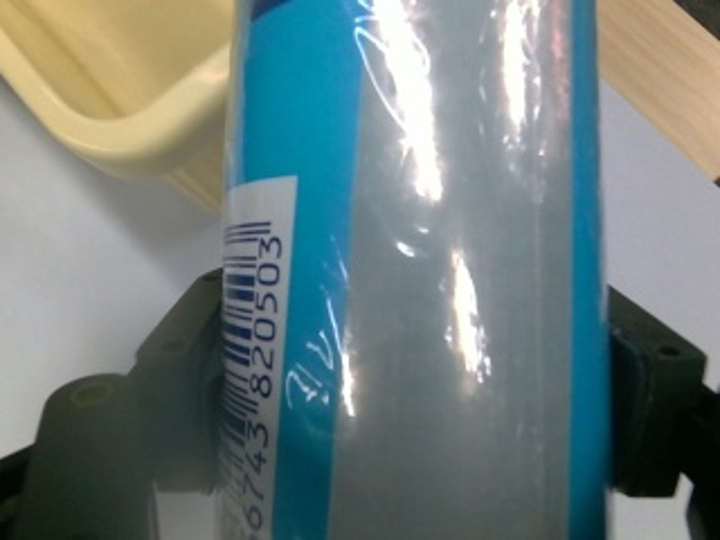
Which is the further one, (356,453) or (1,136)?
(1,136)

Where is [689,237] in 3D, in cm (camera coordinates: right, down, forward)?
(21.4, -2.1, 32.0)

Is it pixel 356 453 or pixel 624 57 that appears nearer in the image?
pixel 356 453

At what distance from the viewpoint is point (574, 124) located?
7.0 centimetres

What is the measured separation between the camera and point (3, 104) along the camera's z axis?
12.59 inches

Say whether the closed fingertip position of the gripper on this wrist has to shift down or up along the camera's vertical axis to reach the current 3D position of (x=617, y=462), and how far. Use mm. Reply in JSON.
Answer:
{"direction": "down", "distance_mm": 24}

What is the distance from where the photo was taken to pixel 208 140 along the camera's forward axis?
0.175 metres

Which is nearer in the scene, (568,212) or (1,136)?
(568,212)

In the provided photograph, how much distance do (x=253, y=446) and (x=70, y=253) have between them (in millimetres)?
294

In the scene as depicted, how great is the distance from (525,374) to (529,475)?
1.3cm

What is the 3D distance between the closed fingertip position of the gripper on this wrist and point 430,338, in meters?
0.049

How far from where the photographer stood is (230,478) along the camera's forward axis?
7.4 cm

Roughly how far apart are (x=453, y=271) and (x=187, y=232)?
0.912 feet

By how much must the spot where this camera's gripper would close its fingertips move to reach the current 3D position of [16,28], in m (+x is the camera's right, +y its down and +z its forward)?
(-0.153, -0.110, 0.092)

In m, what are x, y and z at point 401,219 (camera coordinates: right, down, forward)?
(0.005, -0.007, 0.064)

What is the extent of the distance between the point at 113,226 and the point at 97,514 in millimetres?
300

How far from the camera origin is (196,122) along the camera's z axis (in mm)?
167

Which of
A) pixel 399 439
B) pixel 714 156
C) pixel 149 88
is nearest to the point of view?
pixel 399 439

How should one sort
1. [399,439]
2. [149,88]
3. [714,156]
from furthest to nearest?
[714,156]
[149,88]
[399,439]

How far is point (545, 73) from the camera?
0.069m

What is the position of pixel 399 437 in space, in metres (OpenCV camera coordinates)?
(0.005, 0.021, 0.063)

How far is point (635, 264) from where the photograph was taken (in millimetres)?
317

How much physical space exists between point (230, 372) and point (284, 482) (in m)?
0.019

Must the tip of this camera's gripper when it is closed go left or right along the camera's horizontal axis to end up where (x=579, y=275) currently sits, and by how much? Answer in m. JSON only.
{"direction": "right", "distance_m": 0.024}

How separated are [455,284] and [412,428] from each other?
19 mm

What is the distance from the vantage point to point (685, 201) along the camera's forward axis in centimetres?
32.3

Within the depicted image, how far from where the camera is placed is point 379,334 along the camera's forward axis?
2.52 inches
